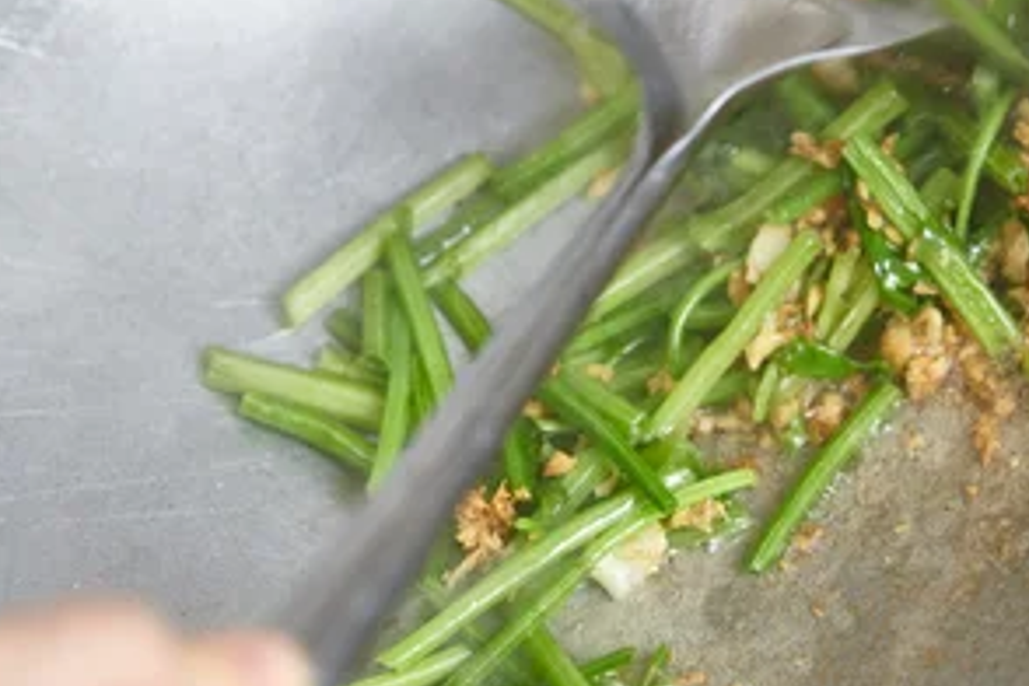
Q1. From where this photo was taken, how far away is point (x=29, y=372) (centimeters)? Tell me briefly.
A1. The camera sees point (x=29, y=372) at a depth of 54.8cm.

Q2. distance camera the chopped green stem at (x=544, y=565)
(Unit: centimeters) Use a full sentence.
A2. Looking through the camera, the chopped green stem at (x=544, y=565) is about 53.3cm away.

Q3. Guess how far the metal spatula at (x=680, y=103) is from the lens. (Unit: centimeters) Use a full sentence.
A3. The estimated depth of the metal spatula at (x=680, y=103) from the camera is 54.9cm.

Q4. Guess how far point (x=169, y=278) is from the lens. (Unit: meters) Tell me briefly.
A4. The depth of point (x=169, y=278) is 0.571m.

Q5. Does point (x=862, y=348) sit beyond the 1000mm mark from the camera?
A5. No

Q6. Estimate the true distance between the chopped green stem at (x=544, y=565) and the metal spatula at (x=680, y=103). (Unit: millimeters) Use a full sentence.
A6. The segment joining the chopped green stem at (x=544, y=565) and the metal spatula at (x=680, y=103) has a length of 95mm.

